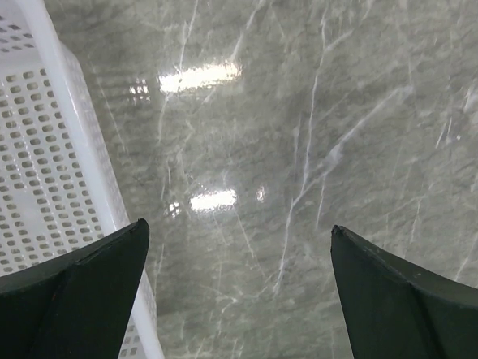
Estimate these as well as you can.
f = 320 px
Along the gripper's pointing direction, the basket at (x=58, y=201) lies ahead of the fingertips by 11.0 cm.
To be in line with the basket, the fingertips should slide 18.8 cm left.
